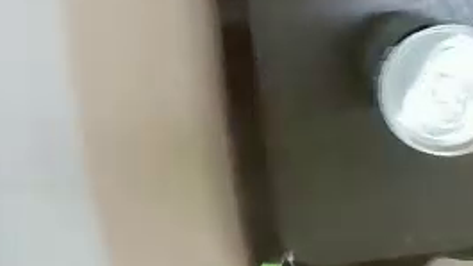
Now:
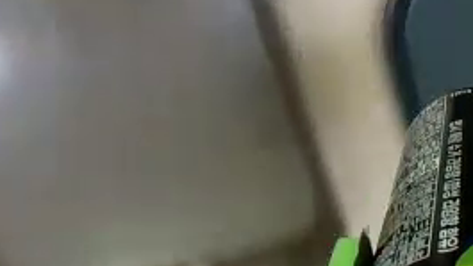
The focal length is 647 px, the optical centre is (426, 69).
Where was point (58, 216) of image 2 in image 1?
[402, 173]
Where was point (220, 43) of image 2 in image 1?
out of view
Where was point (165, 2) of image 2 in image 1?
out of view
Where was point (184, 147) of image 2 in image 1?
out of view
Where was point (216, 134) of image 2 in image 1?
out of view
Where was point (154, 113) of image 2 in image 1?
out of view
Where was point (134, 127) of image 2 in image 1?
out of view
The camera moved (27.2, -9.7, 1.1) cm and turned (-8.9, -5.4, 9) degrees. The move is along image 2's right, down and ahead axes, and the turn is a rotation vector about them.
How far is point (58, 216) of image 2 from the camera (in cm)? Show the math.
In image 1: (402, 173)
Lens distortion: too large to triangulate
Depth ≈ 37.4 cm
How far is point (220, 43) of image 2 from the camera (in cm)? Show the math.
In image 1: out of view, so can't triangulate
Depth ≈ 36.1 cm
